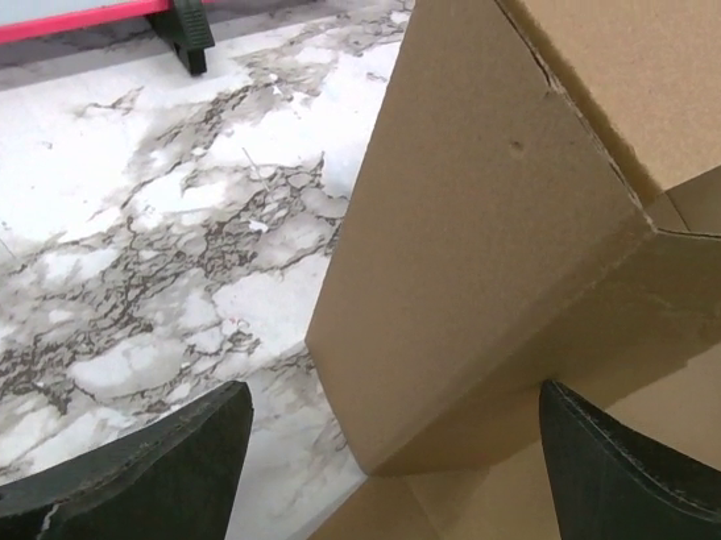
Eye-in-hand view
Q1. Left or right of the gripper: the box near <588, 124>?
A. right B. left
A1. A

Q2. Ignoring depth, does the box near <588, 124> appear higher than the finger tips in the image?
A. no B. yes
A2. B

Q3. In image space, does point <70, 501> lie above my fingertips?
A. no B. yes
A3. A

